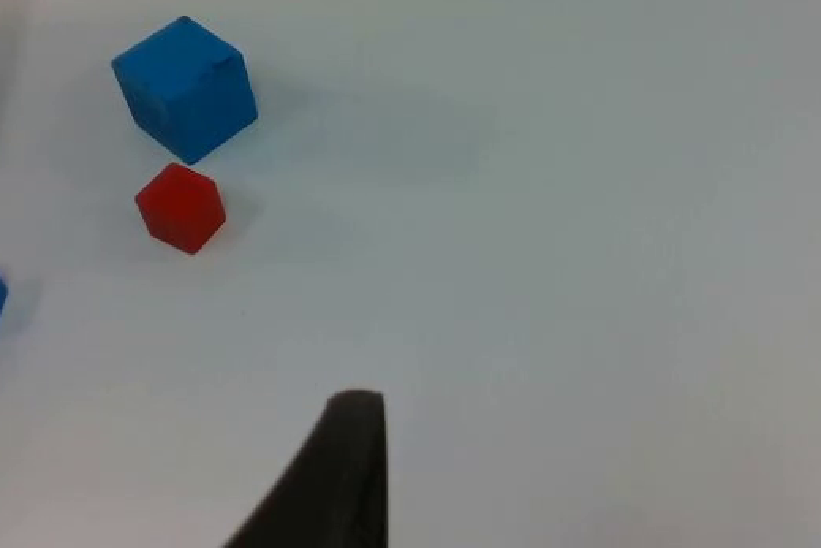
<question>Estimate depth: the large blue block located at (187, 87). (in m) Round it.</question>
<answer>0.49 meters.</answer>
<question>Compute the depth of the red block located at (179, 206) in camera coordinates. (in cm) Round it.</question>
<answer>47 centimeters.</answer>
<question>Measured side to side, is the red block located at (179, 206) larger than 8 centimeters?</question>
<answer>No.</answer>
